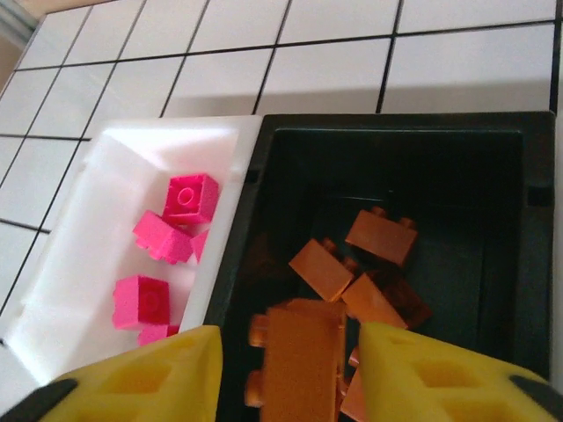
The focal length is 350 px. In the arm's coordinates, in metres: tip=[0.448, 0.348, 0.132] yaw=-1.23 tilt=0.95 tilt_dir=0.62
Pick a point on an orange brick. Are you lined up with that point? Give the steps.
Orange brick: at (301, 374)
Spot straight below the gripper: (299, 345)
Offset right in the picture ≈ 0.000 m
Offset up in the picture ≈ -0.007 m
Picture right, in the arm's axes = (cos(yaw), sin(yaw)) = (cos(-1.23), sin(-1.23)) = (0.334, -0.942)
Picture up, in the arm's axes = (-sin(yaw), cos(yaw)) = (0.942, 0.334)
Move = offset right × picture right + offset up × picture up = 0.000 × (0.334, -0.942) + (-0.007) × (0.942, 0.334) = (-0.007, -0.002) m
Target = tip + move = (0.448, 0.348) + (-0.007, -0.002) = (0.441, 0.346) m
Distance to move = √((-0.007)² + (-0.002)²) = 0.007 m
Lined up (within 0.02 m)? 0.007 < 0.02, so yes
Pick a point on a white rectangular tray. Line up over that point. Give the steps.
White rectangular tray: at (79, 255)
Spot straight below the gripper: (299, 345)
Offset right in the picture ≈ -0.154 m
Offset up in the picture ≈ 0.061 m
Picture right, in the arm's axes = (cos(yaw), sin(yaw)) = (cos(-1.23), sin(-1.23)) = (0.334, -0.942)
Picture up, in the arm's axes = (-sin(yaw), cos(yaw)) = (0.942, 0.334)
Move = offset right × picture right + offset up × picture up = -0.154 × (0.334, -0.942) + 0.061 × (0.942, 0.334) = (0.006, 0.165) m
Target = tip + move = (0.448, 0.348) + (0.006, 0.165) = (0.454, 0.513) m
Distance to move = √(0.006² + 0.165²) = 0.165 m
Lined up before moving (within 0.02 m)? 0.165 ≥ 0.02, so no
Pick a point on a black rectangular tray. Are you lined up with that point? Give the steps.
Black rectangular tray: at (396, 141)
Spot straight below the gripper: (299, 345)
Offset right in the picture ≈ 0.037 m
Offset up in the picture ≈ 0.083 m
Picture right, in the arm's axes = (cos(yaw), sin(yaw)) = (cos(-1.23), sin(-1.23)) = (0.334, -0.942)
Picture up, in the arm's axes = (-sin(yaw), cos(yaw)) = (0.942, 0.334)
Move = offset right × picture right + offset up × picture up = 0.037 × (0.334, -0.942) + 0.083 × (0.942, 0.334) = (0.091, -0.007) m
Target = tip + move = (0.448, 0.348) + (0.091, -0.007) = (0.539, 0.341) m
Distance to move = √(0.091² + (-0.007)²) = 0.091 m
Lined up (within 0.02 m)? 0.091 ≥ 0.02, so no
